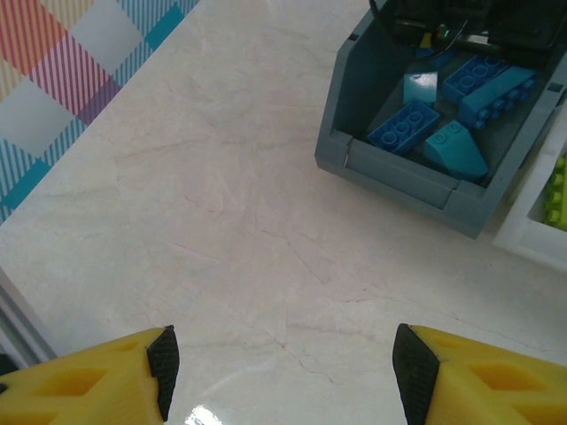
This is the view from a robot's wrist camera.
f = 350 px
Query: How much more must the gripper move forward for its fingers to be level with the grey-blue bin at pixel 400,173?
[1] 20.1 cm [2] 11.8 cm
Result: 1
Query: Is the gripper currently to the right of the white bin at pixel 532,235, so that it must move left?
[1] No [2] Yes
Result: 1
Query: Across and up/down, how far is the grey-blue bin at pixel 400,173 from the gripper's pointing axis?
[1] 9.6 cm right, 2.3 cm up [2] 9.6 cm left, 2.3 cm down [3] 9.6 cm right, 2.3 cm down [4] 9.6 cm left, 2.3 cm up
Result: 3
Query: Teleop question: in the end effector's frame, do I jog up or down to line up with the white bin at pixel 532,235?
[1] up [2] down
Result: 2
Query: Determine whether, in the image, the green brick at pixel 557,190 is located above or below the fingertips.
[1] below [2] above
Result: 2
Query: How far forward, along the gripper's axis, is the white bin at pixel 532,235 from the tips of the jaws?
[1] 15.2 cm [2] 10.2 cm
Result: 1
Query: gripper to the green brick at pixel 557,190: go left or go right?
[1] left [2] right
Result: 2
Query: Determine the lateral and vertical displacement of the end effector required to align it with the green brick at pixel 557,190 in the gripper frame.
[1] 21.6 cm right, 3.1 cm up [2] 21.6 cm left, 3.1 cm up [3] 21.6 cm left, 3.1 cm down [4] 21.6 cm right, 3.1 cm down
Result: 4
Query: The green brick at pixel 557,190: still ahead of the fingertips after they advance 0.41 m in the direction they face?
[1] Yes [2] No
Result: 2
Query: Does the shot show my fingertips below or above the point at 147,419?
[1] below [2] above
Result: 2
